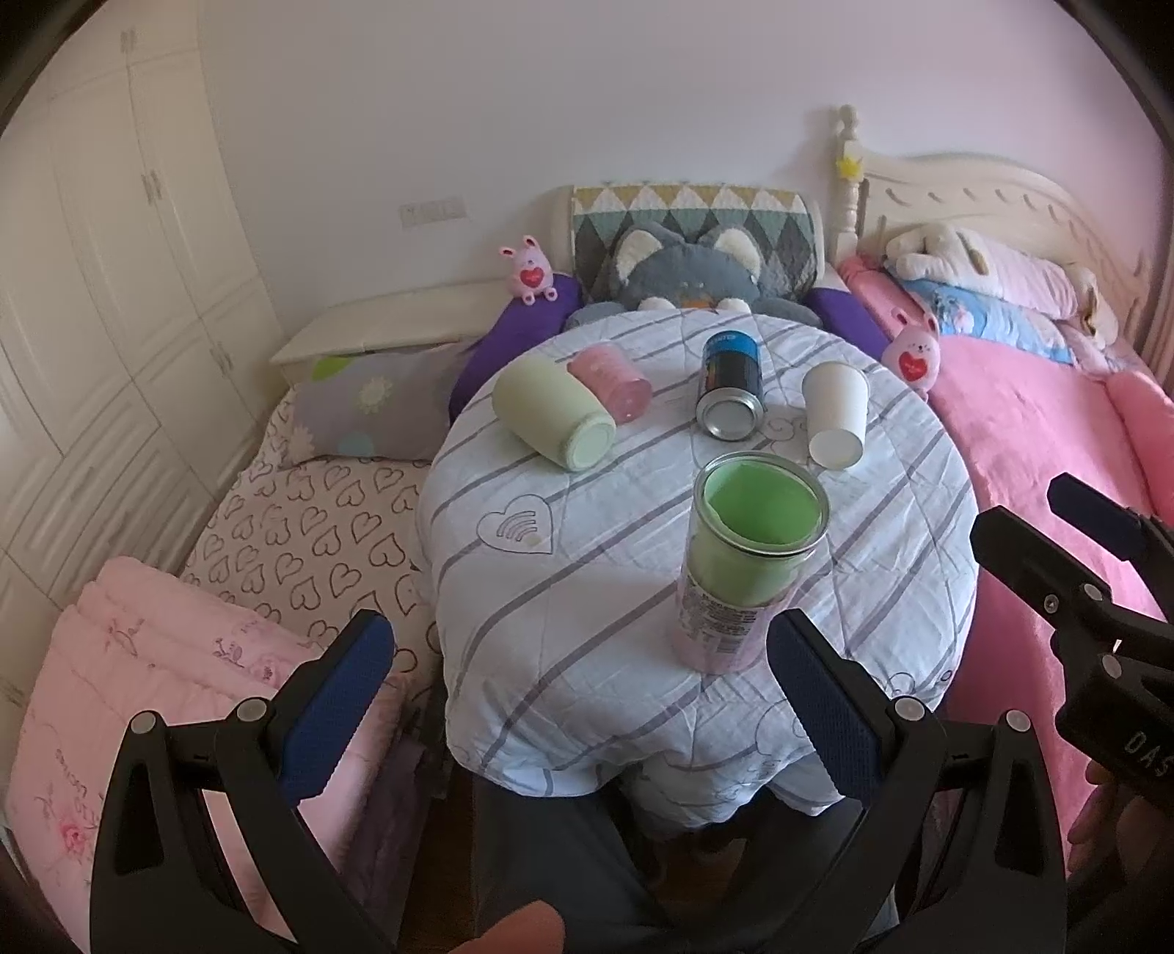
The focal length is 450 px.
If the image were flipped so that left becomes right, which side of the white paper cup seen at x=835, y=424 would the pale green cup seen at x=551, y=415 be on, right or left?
right
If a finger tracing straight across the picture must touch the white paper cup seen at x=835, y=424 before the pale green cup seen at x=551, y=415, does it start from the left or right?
right
